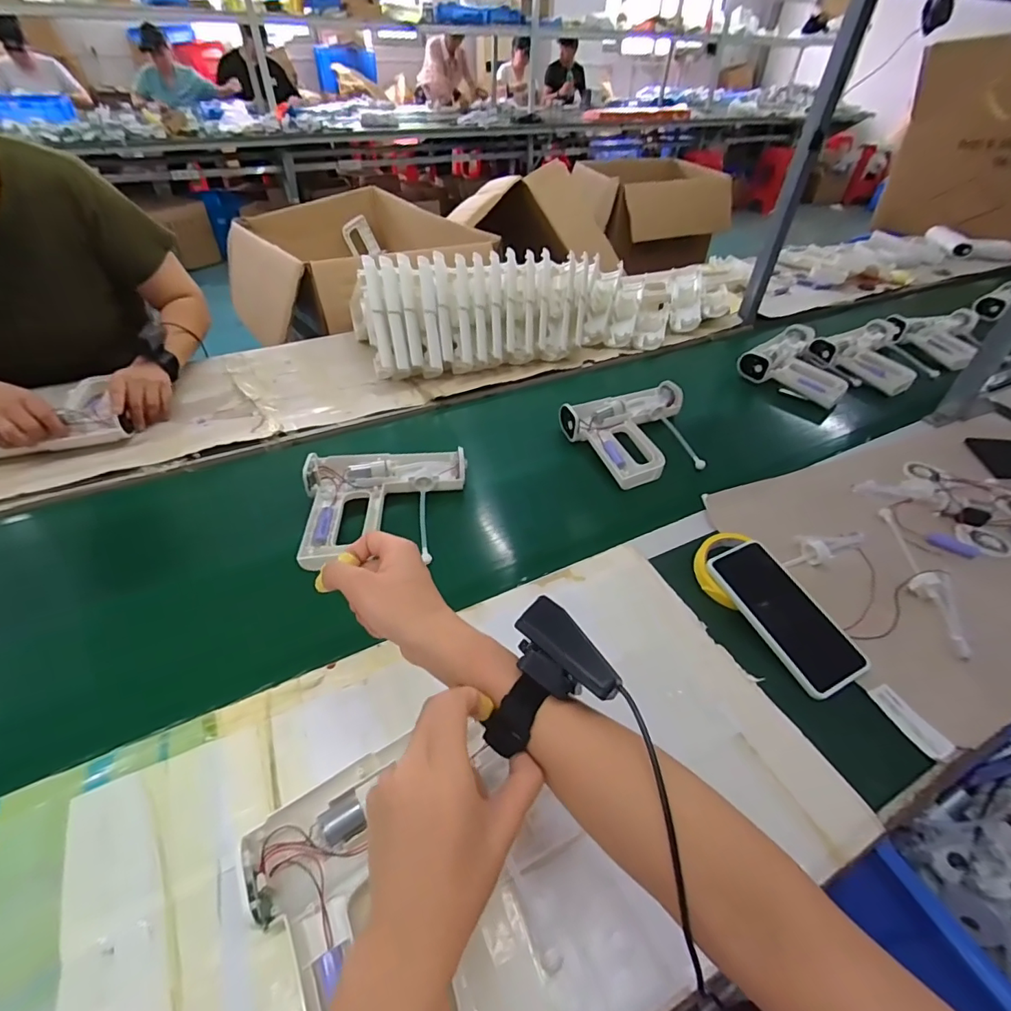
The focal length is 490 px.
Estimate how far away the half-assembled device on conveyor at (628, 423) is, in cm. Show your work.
Edge pixels: (562, 432), (683, 398)
True size ≈ 20.5 cm
Apparent size = √((683 - 562)² + (432 - 398)²) = 126 px
Distance from the camera = focal length × true size / apparent size = 490 × 20.5 / 126 = 79.7 cm
